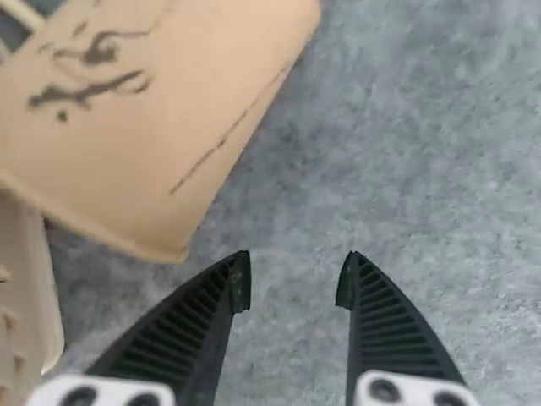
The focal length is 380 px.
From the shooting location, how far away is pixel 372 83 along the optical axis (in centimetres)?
16.8

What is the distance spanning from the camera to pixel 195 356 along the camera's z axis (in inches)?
3.45

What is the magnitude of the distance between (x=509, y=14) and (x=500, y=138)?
0.054 metres

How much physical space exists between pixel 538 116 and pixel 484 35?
0.048 meters

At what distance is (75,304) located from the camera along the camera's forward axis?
175mm

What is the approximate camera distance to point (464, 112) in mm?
176

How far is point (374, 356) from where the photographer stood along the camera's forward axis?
3.39 inches

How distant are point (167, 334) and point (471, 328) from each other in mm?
174

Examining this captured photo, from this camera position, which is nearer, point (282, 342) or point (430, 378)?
point (430, 378)

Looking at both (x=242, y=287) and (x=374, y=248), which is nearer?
(x=242, y=287)

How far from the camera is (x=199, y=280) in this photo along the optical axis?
0.369ft

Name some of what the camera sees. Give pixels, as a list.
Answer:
- basket wall (20, 288)

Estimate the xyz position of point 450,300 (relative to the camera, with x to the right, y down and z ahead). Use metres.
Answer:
(0.094, 0.051, 0.195)

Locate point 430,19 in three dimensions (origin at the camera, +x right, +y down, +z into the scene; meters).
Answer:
(0.071, -0.077, 0.166)

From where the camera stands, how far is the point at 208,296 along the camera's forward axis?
0.108m

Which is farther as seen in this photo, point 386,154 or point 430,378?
point 386,154

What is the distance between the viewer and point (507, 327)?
0.203 meters

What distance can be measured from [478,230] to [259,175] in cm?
11.1
